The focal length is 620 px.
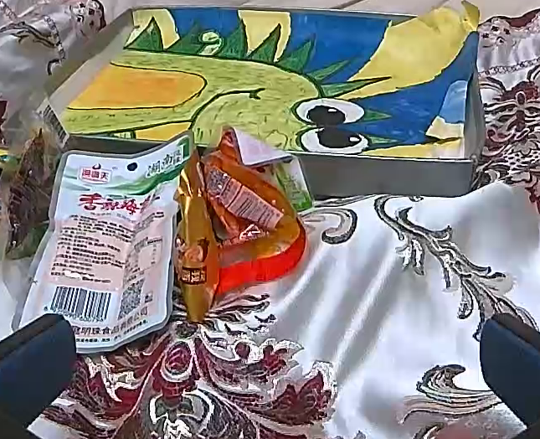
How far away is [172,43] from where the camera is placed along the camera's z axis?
620 mm

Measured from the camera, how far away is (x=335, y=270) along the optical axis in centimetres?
33.0

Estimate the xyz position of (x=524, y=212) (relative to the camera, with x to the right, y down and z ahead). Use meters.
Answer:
(0.153, -0.003, 0.355)

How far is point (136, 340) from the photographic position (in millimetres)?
304

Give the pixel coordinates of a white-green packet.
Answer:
(108, 237)

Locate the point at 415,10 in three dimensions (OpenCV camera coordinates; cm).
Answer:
(15.2, -21.5, 61.2)

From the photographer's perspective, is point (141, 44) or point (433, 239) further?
point (141, 44)

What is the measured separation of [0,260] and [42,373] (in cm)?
25.7

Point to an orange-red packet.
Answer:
[246, 220]

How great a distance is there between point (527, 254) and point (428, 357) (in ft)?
0.30

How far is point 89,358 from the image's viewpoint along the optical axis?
0.31 m

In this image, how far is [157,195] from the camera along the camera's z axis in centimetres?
37.8

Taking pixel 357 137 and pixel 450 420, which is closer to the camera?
pixel 450 420

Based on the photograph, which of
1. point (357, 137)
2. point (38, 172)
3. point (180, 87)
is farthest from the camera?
point (180, 87)

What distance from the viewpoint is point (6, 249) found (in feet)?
1.13

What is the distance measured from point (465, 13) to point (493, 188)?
255 millimetres

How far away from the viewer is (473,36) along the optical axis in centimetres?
51.7

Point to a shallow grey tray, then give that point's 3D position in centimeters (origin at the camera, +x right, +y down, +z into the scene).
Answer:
[388,176], at (7.5, -2.7, 38.9)

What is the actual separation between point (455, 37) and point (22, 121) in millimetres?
390

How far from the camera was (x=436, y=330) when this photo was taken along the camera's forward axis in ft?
1.03
